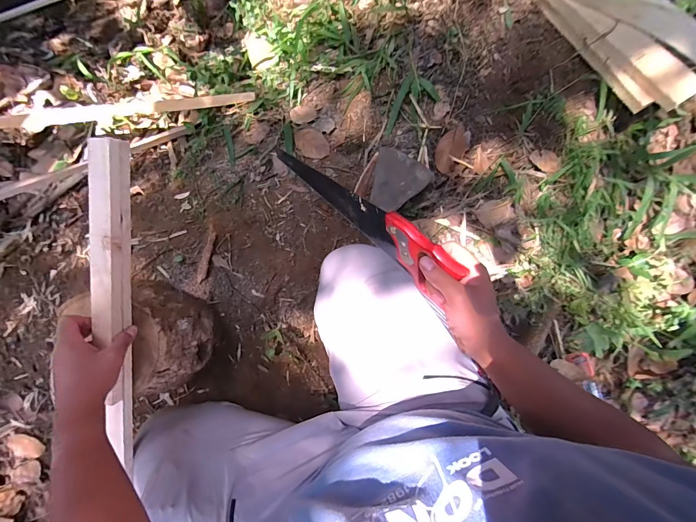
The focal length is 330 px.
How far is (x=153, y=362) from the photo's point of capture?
54.7cm

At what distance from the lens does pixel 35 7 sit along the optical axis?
4.111ft

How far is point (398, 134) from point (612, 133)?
1.495ft

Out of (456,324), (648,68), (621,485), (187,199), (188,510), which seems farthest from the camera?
(187,199)

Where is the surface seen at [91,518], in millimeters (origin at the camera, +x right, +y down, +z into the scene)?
(-276, 277, 353)

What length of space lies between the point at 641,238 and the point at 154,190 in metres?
1.169

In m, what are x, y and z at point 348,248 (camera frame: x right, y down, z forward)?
(0.000, -0.023, 0.604)

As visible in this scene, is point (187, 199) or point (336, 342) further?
point (187, 199)

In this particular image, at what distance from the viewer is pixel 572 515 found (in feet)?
0.665

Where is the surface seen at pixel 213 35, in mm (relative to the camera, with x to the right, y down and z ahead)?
(-484, -811, 1179)

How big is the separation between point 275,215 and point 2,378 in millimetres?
669

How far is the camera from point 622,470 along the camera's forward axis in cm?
24.0

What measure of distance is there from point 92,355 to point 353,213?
0.421 m

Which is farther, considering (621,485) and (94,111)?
(94,111)

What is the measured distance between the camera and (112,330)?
0.494 meters

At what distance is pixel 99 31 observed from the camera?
1174 millimetres

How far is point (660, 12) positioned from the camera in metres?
0.599

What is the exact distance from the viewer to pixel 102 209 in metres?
0.466

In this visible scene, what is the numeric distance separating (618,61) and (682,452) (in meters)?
1.133

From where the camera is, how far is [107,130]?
98.2cm

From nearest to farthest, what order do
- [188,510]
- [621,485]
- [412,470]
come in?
[621,485], [412,470], [188,510]

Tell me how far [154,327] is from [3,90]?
1120mm

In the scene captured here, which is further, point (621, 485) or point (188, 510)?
point (188, 510)
